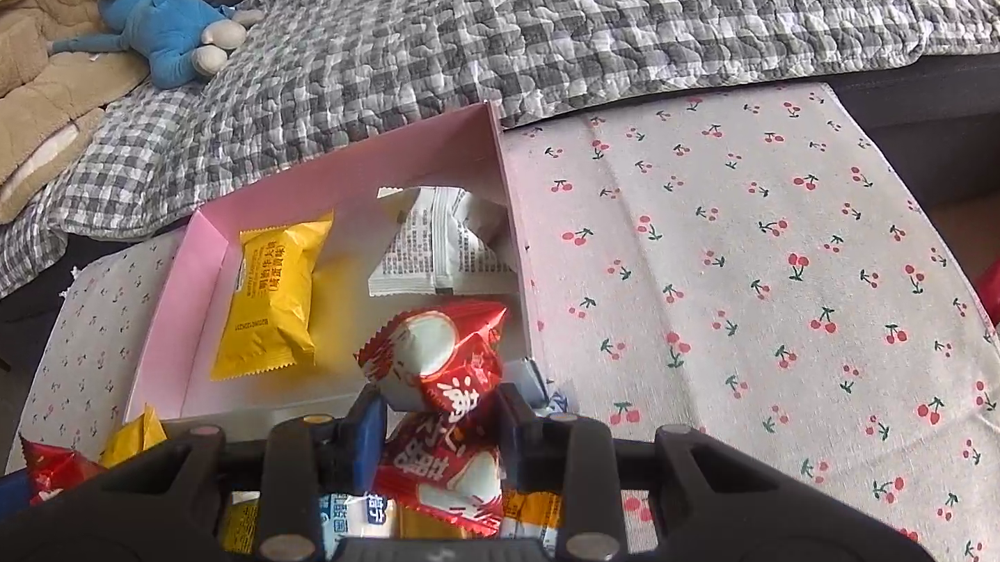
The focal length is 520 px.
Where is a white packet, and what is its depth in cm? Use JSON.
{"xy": [437, 252], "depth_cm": 26.7}
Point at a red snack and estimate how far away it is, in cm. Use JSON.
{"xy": [54, 468], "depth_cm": 14.2}
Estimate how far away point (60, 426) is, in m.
0.37
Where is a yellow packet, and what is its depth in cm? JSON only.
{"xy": [271, 302], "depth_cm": 28.5}
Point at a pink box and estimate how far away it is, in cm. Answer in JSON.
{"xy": [452, 148], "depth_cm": 35.2}
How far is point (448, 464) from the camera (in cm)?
12.4
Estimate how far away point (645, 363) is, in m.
0.23
